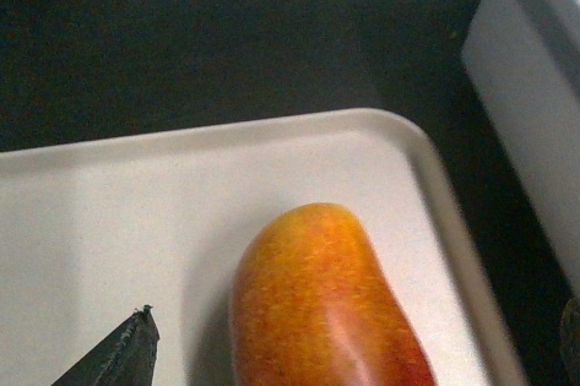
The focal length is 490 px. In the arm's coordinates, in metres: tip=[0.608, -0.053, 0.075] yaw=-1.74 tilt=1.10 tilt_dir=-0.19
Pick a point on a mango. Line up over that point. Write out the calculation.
Mango: pixel (331, 368)
Going straight down, the gripper lands at: (342, 375)
Offset right in the picture ≈ -0.002 m
Offset up in the picture ≈ 0.002 m
Picture right, in the arm's axes = (cos(yaw), sin(yaw)) = (cos(-1.74), sin(-1.74)) = (-0.168, -0.986)
Picture up, in the arm's axes = (-sin(yaw), cos(yaw)) = (0.986, -0.168)
Move = offset right × picture right + offset up × picture up = -0.002 × (-0.168, -0.986) + 0.002 × (0.986, -0.168) = (0.002, 0.002) m
Target = tip + move = (0.608, -0.053) + (0.002, 0.002) = (0.610, -0.051) m
Distance to move = √(0.002² + 0.002²) = 0.003 m
Lined up before the move (within 0.02 m)? 0.003 < 0.02, so yes
